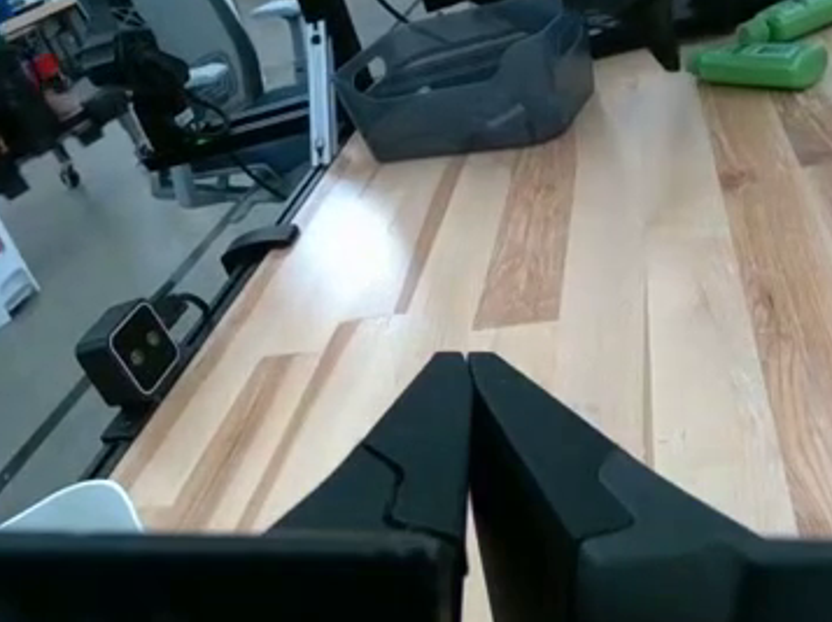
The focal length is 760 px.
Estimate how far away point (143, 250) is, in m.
3.077
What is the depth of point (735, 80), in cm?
54.7
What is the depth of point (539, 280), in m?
0.423
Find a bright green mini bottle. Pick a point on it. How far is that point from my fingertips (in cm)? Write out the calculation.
Where the fingertips would meet: at (468, 384), depth ≈ 10.9 cm
Bright green mini bottle: at (763, 64), depth ≈ 52.2 cm
Ahead = object depth - fingertip depth = 52.2 - 10.9 = 41.3 cm
Right of the fingertips ≈ 24.5 cm
Down from the fingertips ≈ -15.2 cm
Distance = √(ahead² + right² + down²) = √(41.3² + 24.5² + (-15.2)²) = 50.4 cm
